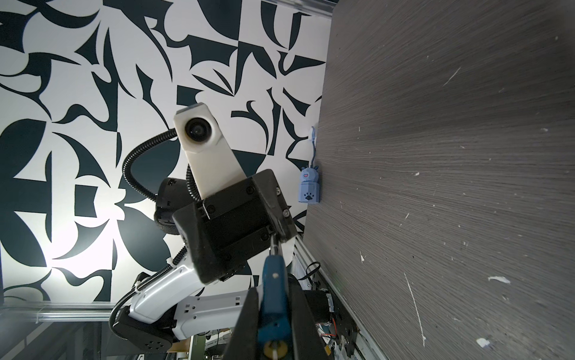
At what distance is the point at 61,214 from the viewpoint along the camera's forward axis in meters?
0.62

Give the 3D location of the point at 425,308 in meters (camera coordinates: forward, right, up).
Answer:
(0.250, 0.189, -0.147)

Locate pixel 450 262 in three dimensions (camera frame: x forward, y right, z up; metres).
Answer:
(0.227, 0.200, -0.085)

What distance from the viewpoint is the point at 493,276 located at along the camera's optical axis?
190mm

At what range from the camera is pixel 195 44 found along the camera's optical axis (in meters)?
0.64

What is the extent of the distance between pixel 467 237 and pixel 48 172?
97.3 cm

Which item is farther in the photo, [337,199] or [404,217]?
[337,199]

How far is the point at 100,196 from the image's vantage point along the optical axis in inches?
25.10

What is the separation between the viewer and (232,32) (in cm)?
65.5

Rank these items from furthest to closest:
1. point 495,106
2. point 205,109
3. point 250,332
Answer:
1. point 495,106
2. point 205,109
3. point 250,332

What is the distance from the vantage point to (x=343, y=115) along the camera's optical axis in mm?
504

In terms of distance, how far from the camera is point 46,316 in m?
0.64

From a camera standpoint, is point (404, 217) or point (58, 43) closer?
point (404, 217)

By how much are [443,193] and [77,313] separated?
3.329 ft

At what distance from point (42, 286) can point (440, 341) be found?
40.54 inches

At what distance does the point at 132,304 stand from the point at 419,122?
54.8 cm

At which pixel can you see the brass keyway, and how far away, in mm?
[275, 346], 62 mm

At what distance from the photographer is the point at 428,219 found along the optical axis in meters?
0.26
